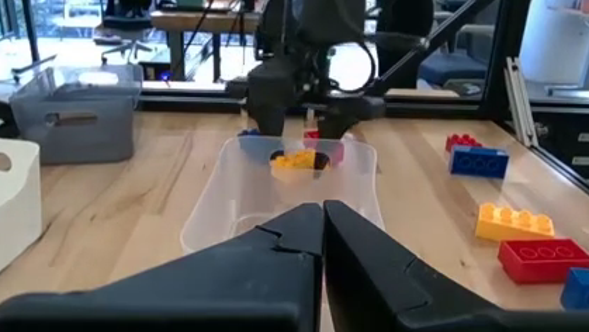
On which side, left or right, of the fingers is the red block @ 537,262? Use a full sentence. Horizontally, the red block @ 537,262 is offset from the gripper to the right.
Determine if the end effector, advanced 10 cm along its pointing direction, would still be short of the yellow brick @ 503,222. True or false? true
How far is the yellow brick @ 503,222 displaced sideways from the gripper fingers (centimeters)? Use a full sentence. The TCP must translate sideways to align with the yellow brick @ 503,222, by 20 cm to the right.
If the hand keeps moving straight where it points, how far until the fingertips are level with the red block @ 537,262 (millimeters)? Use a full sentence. The fingertips would draw level with the red block @ 537,262 after a forward move of 221 mm.
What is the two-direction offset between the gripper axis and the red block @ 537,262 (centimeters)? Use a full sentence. Aligning the claw with the red block @ 537,262 in the end effector's frame takes 20 cm to the right and 17 cm down.
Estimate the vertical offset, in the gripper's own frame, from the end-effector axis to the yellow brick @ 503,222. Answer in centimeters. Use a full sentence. The gripper's vertical error to the yellow brick @ 503,222, expressed in its own frame, is 16 cm down.
